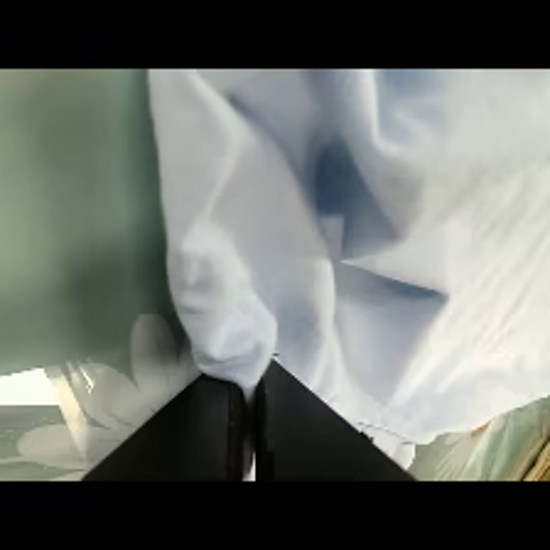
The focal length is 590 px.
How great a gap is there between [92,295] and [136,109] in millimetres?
46

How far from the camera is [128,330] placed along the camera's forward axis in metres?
0.16

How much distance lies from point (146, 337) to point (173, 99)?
0.07 m

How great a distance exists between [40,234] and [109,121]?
2.9 centimetres

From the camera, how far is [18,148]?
116 mm

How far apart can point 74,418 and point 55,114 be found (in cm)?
8.4

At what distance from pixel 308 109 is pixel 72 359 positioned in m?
0.09

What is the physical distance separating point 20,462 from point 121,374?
3.5 cm

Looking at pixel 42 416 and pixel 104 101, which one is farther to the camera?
pixel 42 416

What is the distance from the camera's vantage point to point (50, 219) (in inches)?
5.05

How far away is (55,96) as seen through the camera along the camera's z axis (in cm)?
11.6

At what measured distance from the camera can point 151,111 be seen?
0.433 feet

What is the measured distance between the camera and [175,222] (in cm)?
15.1

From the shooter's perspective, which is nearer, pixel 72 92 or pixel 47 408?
pixel 72 92

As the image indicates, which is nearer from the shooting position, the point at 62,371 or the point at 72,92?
the point at 72,92

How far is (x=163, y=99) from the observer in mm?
134

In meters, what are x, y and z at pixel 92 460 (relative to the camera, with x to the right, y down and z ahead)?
(-0.049, 0.052, 0.175)

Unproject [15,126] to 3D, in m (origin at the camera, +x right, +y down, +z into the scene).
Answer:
(-0.047, -0.031, 0.114)

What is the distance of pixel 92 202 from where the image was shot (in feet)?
0.44

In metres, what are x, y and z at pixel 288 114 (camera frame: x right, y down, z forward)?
(0.009, -0.046, 0.160)

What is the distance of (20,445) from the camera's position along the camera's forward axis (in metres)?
0.16
